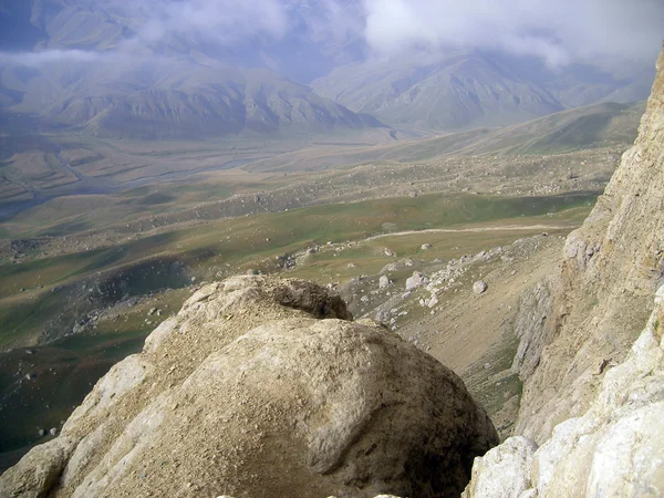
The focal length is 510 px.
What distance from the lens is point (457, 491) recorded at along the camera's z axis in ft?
61.4

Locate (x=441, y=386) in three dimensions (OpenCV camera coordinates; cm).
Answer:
(425, 538, 1991)

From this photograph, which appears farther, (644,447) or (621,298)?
(621,298)

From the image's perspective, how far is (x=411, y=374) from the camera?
1902 centimetres

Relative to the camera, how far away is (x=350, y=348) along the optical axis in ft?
59.5

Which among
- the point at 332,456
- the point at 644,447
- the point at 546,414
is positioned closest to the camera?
the point at 644,447

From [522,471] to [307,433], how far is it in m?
6.85

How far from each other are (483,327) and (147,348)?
123 ft

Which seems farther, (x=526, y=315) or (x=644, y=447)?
(x=526, y=315)

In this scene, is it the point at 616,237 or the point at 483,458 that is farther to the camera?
the point at 616,237

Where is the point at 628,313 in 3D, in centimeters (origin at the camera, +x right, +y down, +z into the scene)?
(1425, 312, 2456)

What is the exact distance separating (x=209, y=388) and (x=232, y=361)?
1327mm

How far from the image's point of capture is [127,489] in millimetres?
14789

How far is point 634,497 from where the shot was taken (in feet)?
22.5

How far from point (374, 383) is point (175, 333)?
34.9ft

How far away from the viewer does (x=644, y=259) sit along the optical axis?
2511 cm

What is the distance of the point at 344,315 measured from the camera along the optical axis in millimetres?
28469

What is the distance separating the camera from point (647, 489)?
677cm

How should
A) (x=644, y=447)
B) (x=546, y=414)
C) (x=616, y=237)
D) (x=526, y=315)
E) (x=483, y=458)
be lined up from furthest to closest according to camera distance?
(x=526, y=315)
(x=616, y=237)
(x=546, y=414)
(x=483, y=458)
(x=644, y=447)

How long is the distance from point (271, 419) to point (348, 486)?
10.2 ft

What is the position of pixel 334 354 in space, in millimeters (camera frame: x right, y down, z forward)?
(97, 3693, 17828)

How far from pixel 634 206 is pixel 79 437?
2995 centimetres

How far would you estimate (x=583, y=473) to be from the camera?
8.21 meters
